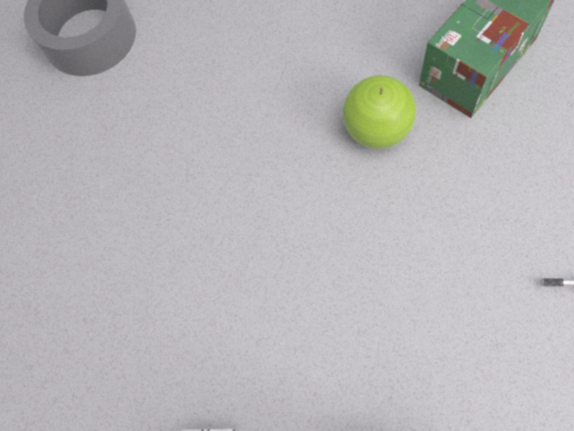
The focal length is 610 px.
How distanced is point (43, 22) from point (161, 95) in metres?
0.153

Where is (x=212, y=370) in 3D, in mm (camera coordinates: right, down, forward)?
(-68, 140, 553)

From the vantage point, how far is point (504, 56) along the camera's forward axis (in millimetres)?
562

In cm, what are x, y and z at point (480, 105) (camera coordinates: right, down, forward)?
(19.8, -11.2, 62.0)

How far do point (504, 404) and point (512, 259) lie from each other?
131mm

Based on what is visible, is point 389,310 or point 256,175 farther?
point 256,175

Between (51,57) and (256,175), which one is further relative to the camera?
(51,57)

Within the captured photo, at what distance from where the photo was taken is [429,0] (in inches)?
26.90

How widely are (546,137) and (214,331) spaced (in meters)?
0.380

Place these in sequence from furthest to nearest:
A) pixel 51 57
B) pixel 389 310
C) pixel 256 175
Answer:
pixel 51 57
pixel 256 175
pixel 389 310

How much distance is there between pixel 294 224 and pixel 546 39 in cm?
34.1

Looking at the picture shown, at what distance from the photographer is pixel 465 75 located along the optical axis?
1.887ft

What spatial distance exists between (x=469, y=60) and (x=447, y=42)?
2.8 centimetres

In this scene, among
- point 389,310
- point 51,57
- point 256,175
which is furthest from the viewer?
point 51,57

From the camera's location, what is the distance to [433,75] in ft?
2.002

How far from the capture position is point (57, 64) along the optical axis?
26.48 inches

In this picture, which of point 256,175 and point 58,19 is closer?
point 256,175

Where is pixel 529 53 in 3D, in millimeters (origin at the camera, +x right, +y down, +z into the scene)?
(260, -173, 647)

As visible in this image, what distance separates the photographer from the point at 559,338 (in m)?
0.537

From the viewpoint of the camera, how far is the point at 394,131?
57.3 cm

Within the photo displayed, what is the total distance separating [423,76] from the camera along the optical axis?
2.045ft

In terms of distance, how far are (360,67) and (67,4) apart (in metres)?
0.341

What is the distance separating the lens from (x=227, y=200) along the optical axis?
24.17 inches
